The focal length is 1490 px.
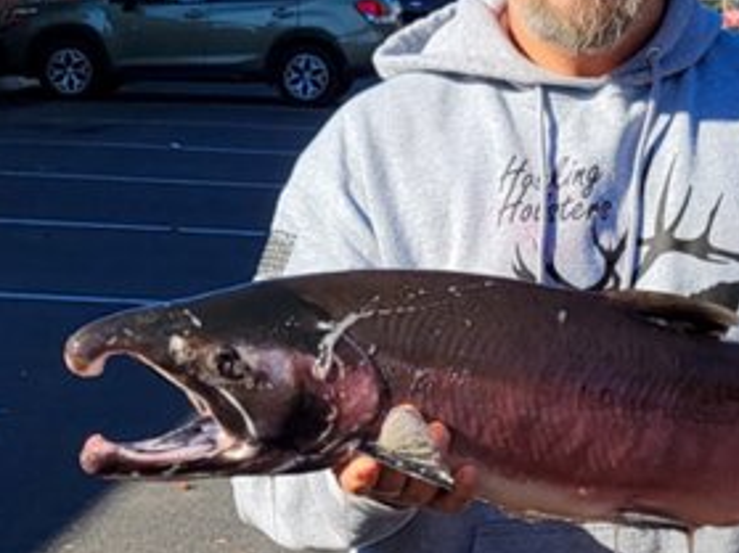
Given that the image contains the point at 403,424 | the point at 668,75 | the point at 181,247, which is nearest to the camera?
the point at 403,424

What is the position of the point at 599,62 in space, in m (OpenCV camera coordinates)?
(0.31, -0.29, 2.01)

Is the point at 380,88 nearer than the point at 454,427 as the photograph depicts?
No

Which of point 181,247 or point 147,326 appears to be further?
point 181,247

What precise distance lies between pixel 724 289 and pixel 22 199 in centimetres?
1083

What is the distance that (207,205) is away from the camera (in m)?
11.8

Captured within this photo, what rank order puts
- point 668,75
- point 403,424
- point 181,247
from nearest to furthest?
point 403,424 < point 668,75 < point 181,247

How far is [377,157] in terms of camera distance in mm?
1994

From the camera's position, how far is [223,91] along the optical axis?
2143cm

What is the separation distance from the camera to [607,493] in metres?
1.68

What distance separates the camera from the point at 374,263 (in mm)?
1930

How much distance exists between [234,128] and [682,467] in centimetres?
1542

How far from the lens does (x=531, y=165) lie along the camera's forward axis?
76.9 inches

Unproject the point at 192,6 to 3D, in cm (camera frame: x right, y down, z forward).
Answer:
(-223, -346, 1944)

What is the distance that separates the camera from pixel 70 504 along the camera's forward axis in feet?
18.2

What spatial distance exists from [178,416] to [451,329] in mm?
4954

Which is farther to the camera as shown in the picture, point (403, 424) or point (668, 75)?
point (668, 75)

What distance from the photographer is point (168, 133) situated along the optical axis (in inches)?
645

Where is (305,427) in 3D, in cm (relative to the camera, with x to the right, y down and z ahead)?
(-6, 16, 162)

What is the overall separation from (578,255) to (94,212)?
9939mm

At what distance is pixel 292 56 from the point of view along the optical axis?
1922 centimetres

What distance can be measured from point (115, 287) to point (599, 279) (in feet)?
24.0

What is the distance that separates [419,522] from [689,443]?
433 mm
